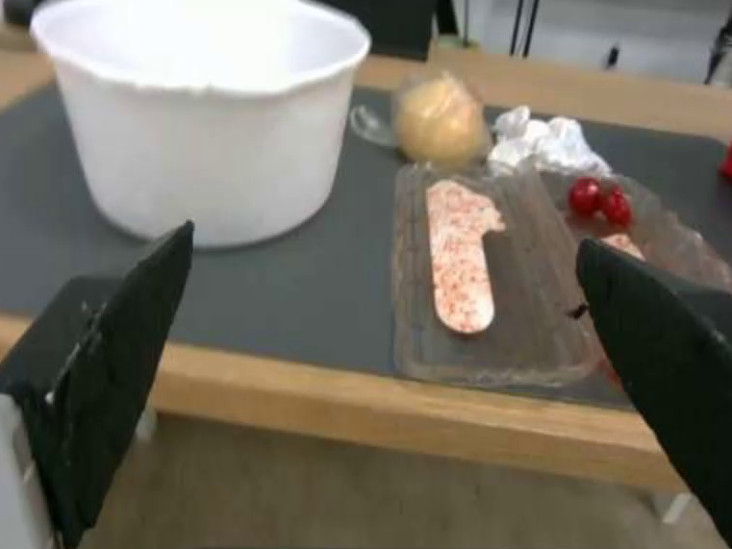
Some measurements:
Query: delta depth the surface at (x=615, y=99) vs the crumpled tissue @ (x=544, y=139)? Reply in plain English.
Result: The surface at (x=615, y=99) sits 8.8in further back.
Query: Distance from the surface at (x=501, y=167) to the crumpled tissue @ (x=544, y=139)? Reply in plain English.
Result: I get 2.8in.
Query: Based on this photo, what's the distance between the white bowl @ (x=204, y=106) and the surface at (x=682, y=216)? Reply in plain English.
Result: Roughly 16.1in in a straight line.
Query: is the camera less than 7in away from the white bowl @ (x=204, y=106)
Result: no
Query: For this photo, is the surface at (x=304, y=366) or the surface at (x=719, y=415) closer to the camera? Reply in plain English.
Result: The surface at (x=719, y=415), I think.
